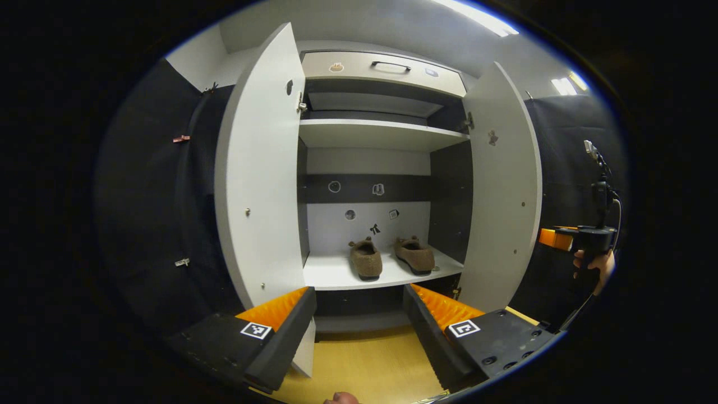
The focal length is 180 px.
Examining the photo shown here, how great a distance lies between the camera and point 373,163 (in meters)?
0.67

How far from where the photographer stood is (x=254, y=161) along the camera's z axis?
174mm

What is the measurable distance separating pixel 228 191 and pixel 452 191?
1.994 ft

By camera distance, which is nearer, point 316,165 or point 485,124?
point 485,124

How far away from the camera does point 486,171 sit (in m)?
0.38

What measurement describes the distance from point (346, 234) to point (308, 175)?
290 millimetres

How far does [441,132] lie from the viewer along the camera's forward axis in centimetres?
44.7

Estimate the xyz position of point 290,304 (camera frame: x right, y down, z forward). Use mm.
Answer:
(-51, 86, 108)

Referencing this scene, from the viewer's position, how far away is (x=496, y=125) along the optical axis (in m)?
0.31

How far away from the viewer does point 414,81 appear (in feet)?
1.32

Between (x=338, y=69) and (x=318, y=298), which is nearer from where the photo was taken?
(x=338, y=69)

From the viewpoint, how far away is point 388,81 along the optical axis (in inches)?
15.67

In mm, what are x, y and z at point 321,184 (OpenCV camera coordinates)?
(-137, -79, 642)

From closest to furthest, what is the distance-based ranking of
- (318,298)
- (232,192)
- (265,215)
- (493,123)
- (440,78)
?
(232,192) → (265,215) → (493,123) → (440,78) → (318,298)

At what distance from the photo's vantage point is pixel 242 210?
14.8 cm

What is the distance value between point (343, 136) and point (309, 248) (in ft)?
1.55

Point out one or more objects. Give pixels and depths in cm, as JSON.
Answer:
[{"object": "shoe cabinet", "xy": [381, 73], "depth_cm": 38.5}]

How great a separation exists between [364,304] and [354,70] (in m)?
0.86
